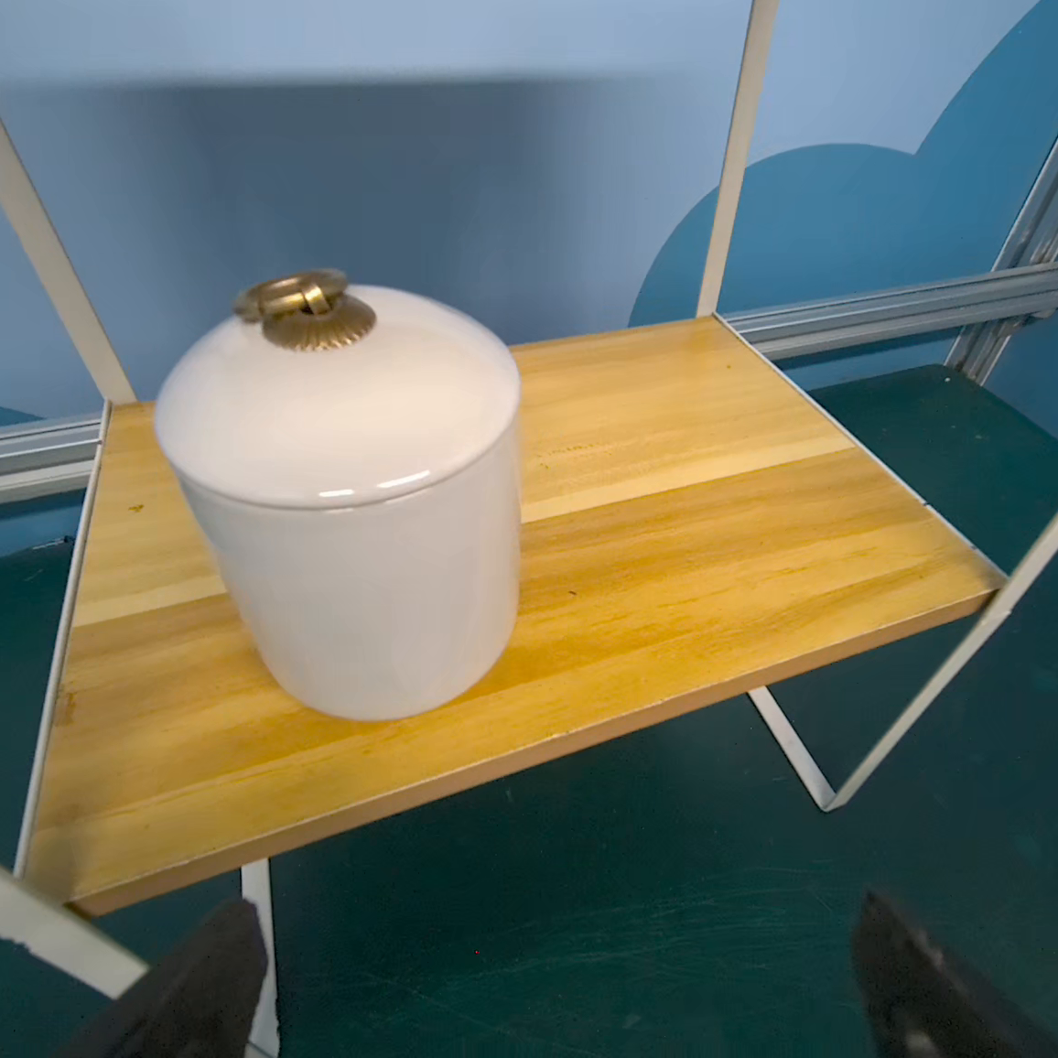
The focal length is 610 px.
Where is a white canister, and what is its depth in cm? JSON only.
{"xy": [344, 511], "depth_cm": 11.0}
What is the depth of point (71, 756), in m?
0.154
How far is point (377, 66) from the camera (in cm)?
33.8
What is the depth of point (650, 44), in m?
0.382
